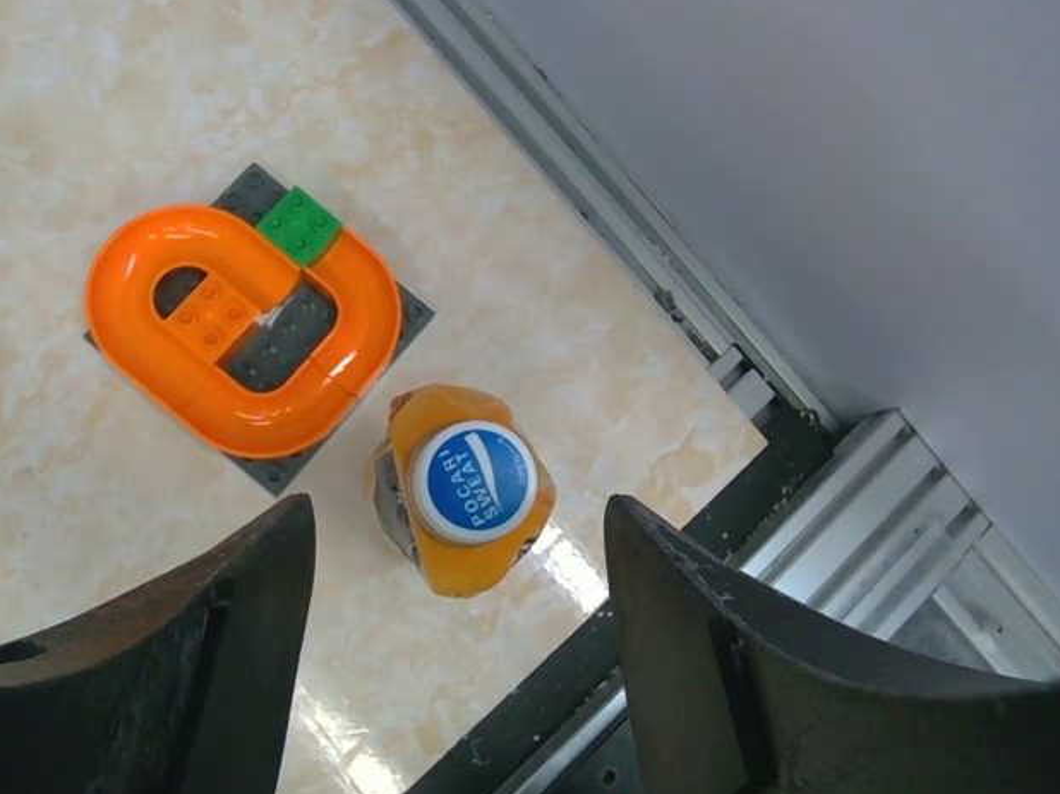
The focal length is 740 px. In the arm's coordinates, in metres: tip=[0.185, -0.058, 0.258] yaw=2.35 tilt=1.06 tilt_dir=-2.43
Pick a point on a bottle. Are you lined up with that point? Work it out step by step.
Bottle: pixel (455, 469)
Spot straight below the gripper: (447, 518)
Gap right in the image ≈ 0.002 m
Gap up in the image ≈ 0.012 m
Image right, in the arm's axes = (cos(yaw), sin(yaw)) = (cos(2.35), sin(2.35)) = (-0.703, 0.711)
Image up, in the arm's axes = (-sin(yaw), cos(yaw)) = (-0.711, -0.703)
Move = gap right * image right + gap up * image up = 0.002 * (-0.703, 0.711) + 0.012 * (-0.711, -0.703) = (-0.010, -0.007) m
Target = tip + move = (0.185, -0.058) + (-0.010, -0.007) = (0.175, -0.065) m
Length of the move = sqrt((-0.010)^2 + (-0.007)^2) = 0.012 m
Lined up (within 0.02 m)? 0.012 < 0.02, so yes
